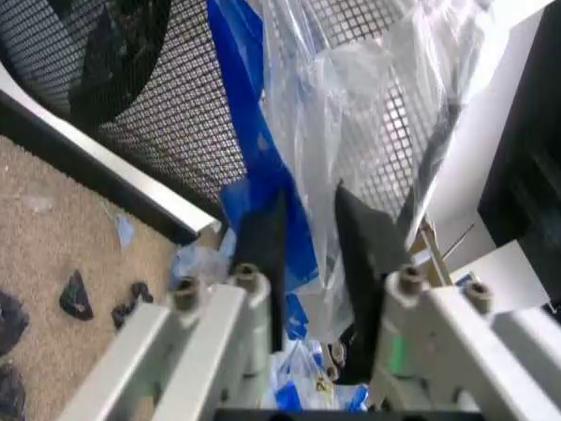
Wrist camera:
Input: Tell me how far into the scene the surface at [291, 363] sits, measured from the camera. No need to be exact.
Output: The distance from the camera to the surface at [291, 363] is 789 mm.
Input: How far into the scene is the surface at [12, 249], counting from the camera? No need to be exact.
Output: Looking through the camera, the surface at [12, 249] is about 391 mm away.
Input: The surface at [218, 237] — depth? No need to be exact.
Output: The depth at the surface at [218, 237] is 877 mm.
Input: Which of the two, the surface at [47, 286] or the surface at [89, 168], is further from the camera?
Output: Comparing the surface at [89, 168] and the surface at [47, 286], the more distant object is the surface at [89, 168].
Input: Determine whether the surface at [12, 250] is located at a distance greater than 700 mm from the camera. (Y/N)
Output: N
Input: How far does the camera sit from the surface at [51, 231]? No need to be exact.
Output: The distance from the camera to the surface at [51, 231] comes out to 447 mm.
